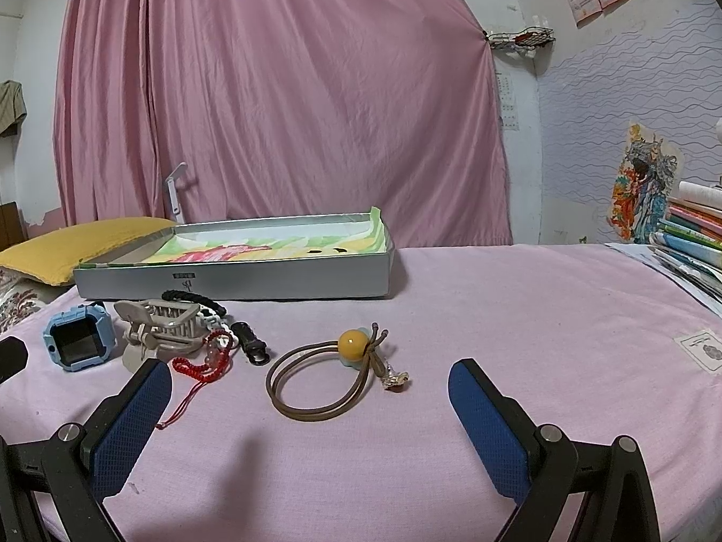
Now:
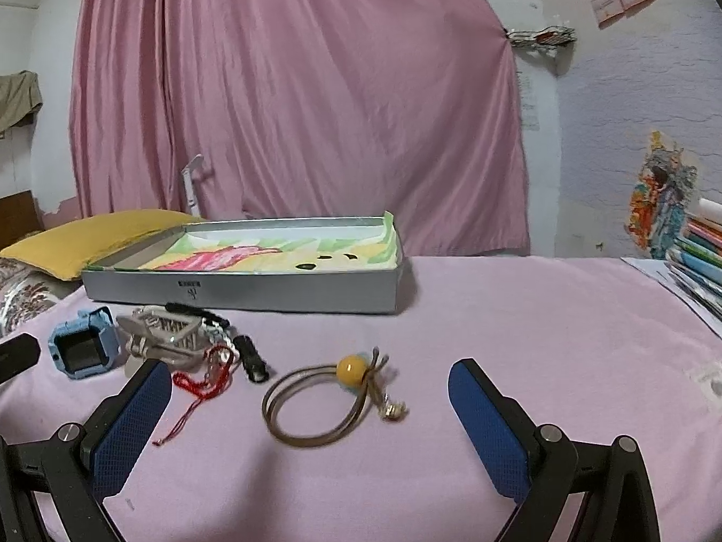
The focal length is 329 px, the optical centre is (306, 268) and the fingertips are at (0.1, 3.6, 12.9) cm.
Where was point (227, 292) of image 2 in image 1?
[222, 283]
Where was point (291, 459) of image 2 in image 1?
[294, 438]
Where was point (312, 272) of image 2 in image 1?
[306, 259]
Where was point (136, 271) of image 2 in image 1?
[130, 266]
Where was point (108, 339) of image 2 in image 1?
[104, 329]
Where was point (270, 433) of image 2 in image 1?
[275, 408]
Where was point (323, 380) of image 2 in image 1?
[323, 358]
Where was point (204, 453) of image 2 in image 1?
[208, 433]
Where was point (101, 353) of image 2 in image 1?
[98, 344]
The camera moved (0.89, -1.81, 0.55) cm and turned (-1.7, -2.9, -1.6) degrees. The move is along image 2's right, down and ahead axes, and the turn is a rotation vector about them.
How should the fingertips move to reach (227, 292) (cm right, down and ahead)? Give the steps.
Same point in image 1: (222, 283)
Lens distortion: small
Corrected for the turn = (222, 283) rotated by (1.7, 2.9, 1.6) degrees = (239, 271)
Parallax in y = 271 - 292 = -21 px
Pixels from centre = 271 - 268 = 3 px
Depth = (focal length * move down - pixels from centre * move ahead) / parallax = (329 * (-1.81) - 3 * 0.55) / (-21) = (-595.49 - 1.65) / (-21) = -597.14 / (-21) = 28.4 cm
Right of the camera ≈ -7.0 cm
Down from the camera ≈ 2.2 cm
Offset = (right, down, depth) - fingertips = (-7.0, 2.2, 28.4) - (0.1, 3.6, 12.9) = (-7.1, -1.4, 15.5) cm
Between the fingers? no
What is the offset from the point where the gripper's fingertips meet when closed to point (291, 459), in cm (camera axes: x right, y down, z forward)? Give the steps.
Same point in image 1: (294, 438)
Lens distortion: too large to triangulate
Depth by eye ≈ 13.7 cm
Right of the camera ≈ -0.7 cm
Down from the camera ≈ 9.1 cm
Offset = (right, down, depth) - fingertips = (-0.7, 9.1, 13.7) - (0.1, 3.6, 12.9) = (-0.8, 5.5, 0.8) cm
Between the fingers? no
